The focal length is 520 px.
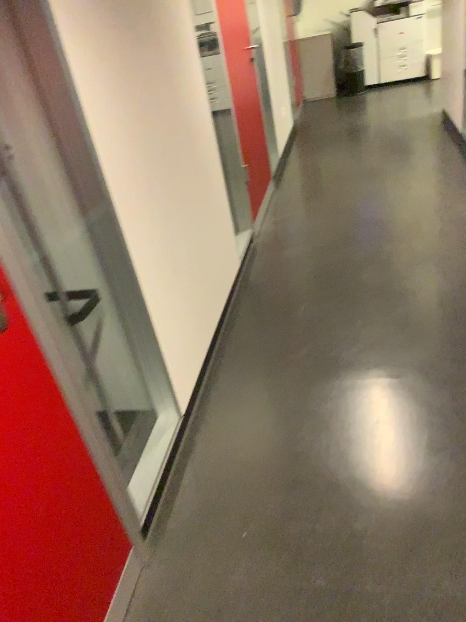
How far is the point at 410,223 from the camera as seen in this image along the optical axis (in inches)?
125

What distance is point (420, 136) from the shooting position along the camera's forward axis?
185 inches

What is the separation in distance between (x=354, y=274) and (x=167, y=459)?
1.46 meters

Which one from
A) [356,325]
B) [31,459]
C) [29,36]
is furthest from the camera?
[356,325]

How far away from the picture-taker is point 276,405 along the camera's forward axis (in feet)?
6.63

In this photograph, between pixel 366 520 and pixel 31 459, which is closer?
pixel 31 459

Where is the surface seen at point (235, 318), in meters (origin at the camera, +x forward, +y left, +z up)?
(2.62, -0.02, -0.07)

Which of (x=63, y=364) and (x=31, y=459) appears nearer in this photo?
(x=31, y=459)

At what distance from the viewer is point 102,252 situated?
1558mm

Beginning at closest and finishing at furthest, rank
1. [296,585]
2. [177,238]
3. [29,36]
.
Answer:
[29,36], [296,585], [177,238]

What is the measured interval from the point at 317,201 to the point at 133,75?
226 cm

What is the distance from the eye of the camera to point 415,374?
2.02 metres

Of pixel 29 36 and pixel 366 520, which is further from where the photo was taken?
pixel 366 520

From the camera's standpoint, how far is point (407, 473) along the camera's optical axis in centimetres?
163

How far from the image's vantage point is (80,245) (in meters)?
1.62

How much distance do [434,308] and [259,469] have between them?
3.81ft

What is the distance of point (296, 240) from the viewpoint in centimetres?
330

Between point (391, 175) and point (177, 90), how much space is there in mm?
2269

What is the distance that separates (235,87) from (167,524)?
8.77ft

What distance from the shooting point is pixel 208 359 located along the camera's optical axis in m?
2.36

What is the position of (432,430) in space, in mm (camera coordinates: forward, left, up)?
(1765, -685, -430)

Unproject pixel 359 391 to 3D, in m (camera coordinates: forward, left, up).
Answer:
(2.00, -0.49, -0.34)

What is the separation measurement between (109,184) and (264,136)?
134 inches
